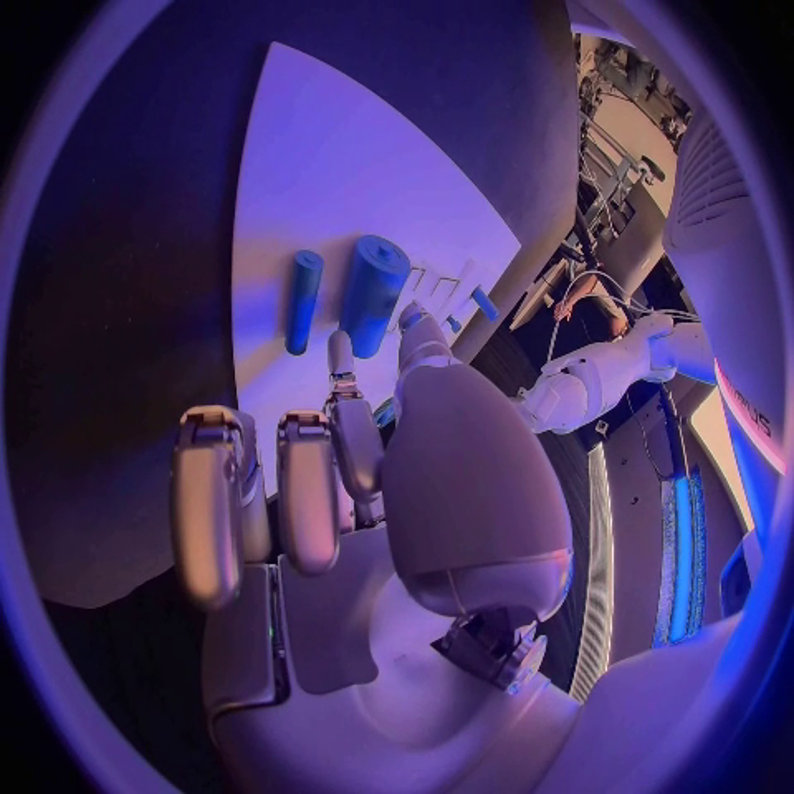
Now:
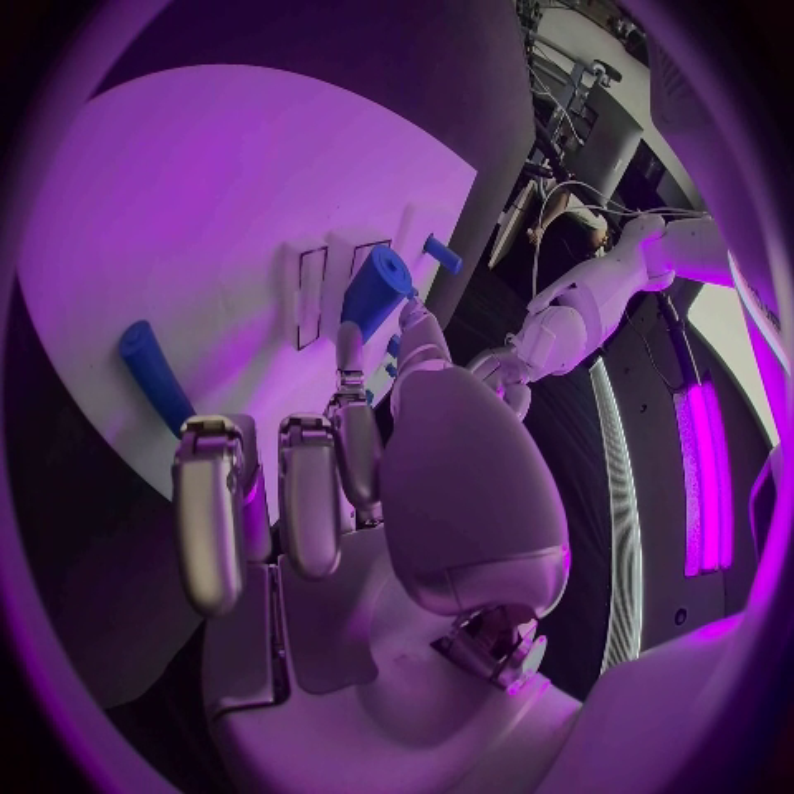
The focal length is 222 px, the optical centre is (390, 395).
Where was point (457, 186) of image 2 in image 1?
[502, 252]
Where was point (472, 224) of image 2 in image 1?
[507, 286]
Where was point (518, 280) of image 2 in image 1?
[534, 349]
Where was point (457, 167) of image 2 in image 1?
[505, 236]
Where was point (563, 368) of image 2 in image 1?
[563, 427]
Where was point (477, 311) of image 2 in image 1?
[491, 368]
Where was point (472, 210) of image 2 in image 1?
[510, 275]
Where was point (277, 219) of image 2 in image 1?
[403, 236]
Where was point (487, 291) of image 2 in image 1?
[503, 352]
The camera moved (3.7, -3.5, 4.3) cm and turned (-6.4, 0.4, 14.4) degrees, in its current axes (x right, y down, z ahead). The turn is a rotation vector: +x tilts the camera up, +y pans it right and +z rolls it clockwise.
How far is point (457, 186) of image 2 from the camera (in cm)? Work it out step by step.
In image 1: (502, 252)
Lens distortion: too large to triangulate
Depth by eye ~ 21.2 cm
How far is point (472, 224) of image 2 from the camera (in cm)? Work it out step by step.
In image 1: (507, 286)
Lens distortion: too large to triangulate
Depth by eye ~ 35.0 cm
